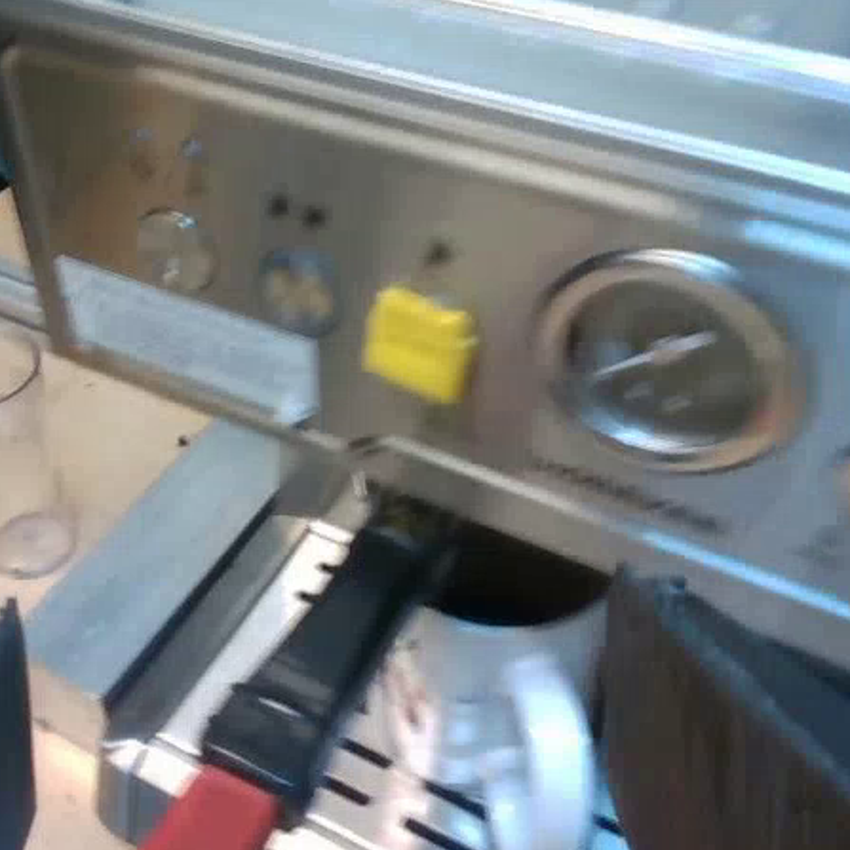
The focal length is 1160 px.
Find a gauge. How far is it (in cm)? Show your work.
Position in the image: (662, 356)
Endpoints: (542, 360), (795, 360)
Span in pixels = 795 - 542 = 253 px
Real span ≈ 4.5 cm
Distance = focal length × real span / span in pixels = 1160 × 4.5 / 253 = 20.6 cm
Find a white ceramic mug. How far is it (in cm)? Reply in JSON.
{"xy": [485, 702], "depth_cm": 35.3}
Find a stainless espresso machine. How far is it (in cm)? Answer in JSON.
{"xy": [506, 236], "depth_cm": 21.0}
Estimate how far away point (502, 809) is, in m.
0.373
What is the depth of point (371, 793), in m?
0.397
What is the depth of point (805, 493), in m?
0.211
